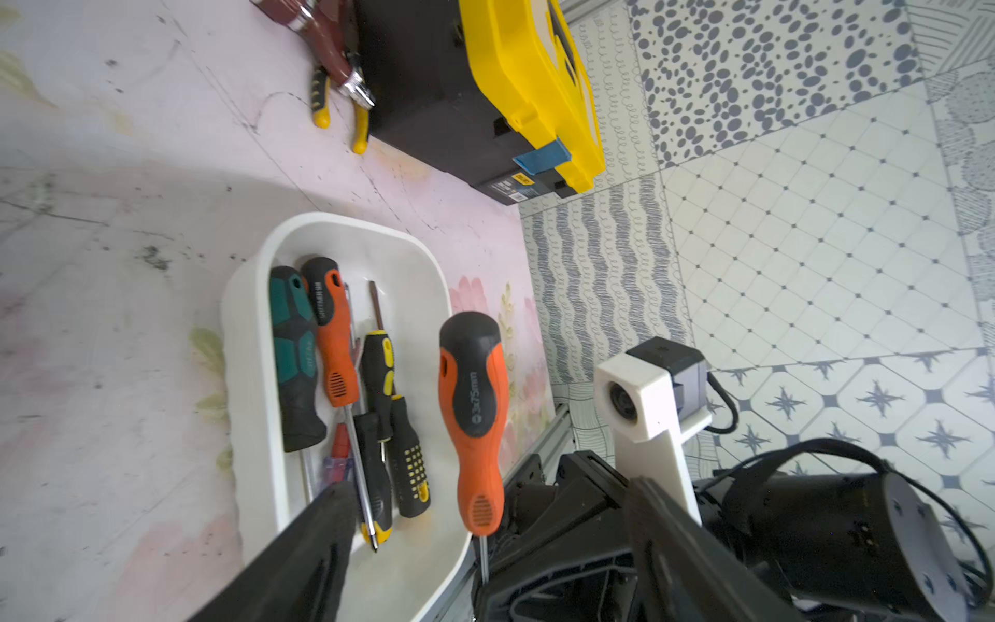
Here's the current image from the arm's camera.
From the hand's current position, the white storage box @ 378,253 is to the left.
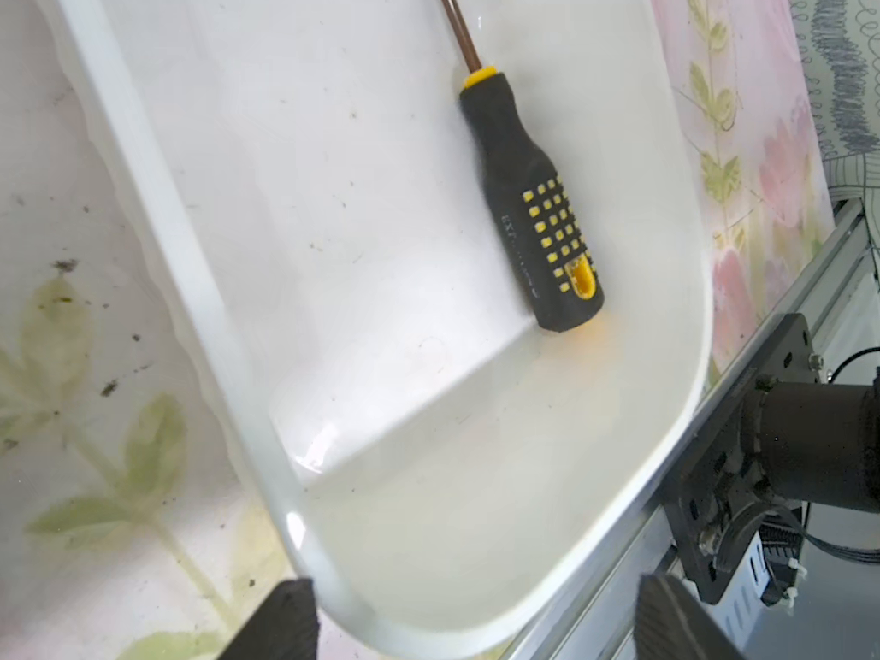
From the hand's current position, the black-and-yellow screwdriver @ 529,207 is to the right.
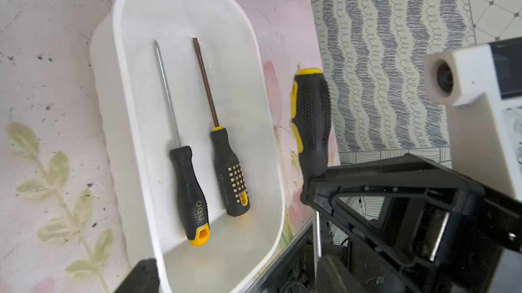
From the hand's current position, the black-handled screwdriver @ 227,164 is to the left.
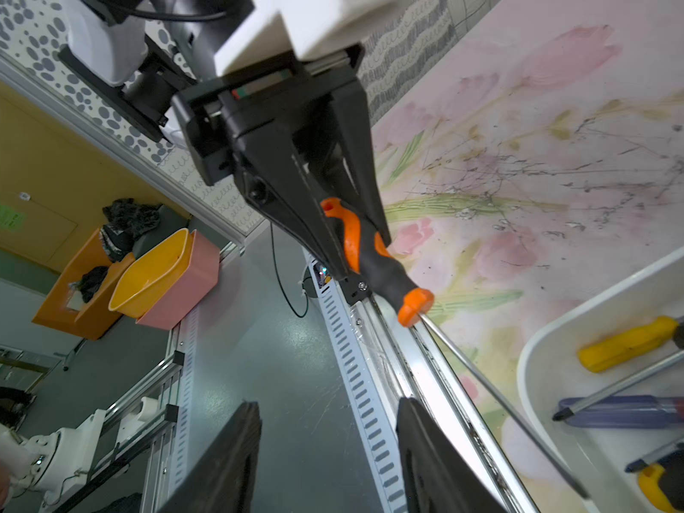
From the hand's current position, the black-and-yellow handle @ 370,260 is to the right.
